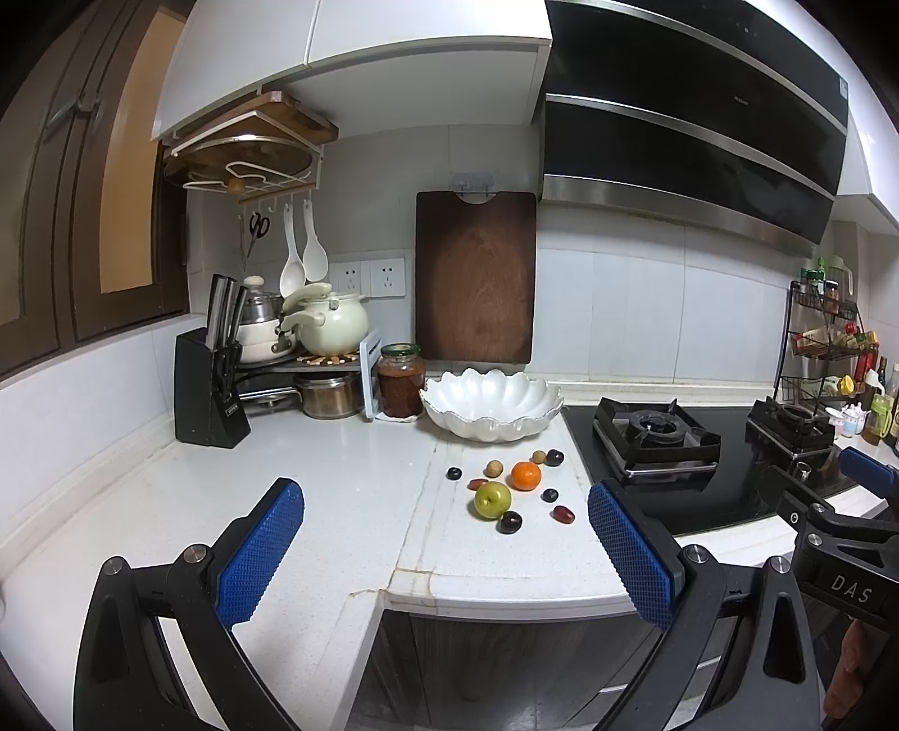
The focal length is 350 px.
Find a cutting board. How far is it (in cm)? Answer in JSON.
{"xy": [476, 252], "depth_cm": 71.9}
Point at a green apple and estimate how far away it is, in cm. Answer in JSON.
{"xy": [491, 498], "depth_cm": 40.9}
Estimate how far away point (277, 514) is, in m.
0.09
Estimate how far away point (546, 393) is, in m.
0.72
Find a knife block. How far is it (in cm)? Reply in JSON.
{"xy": [210, 417], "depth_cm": 55.3}
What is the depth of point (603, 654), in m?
0.34
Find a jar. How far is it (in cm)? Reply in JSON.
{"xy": [400, 366], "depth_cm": 69.1}
